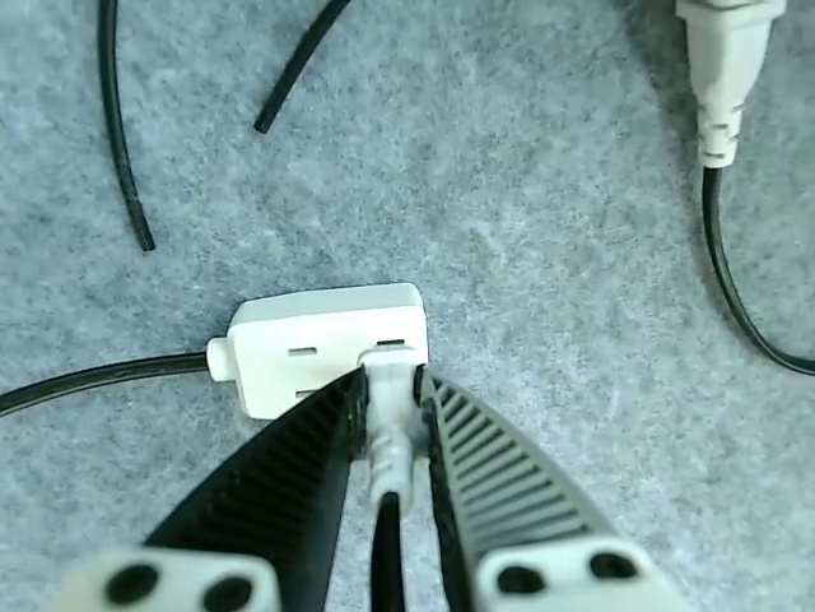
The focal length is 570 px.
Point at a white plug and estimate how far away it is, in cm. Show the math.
Position in the image: (287, 344)
Opposite edges: (209, 370), (426, 326)
Size in the image = √((426 − 209)² + (370 − 326)²) = 221 px
Physical size ≈ 6.0 cm
Depth = focal length × physical size ÷ size in the image = 570 × 6.0 ÷ 221 = 15.5 cm
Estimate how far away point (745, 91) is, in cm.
12.8
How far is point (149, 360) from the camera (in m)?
0.16
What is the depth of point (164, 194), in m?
0.14
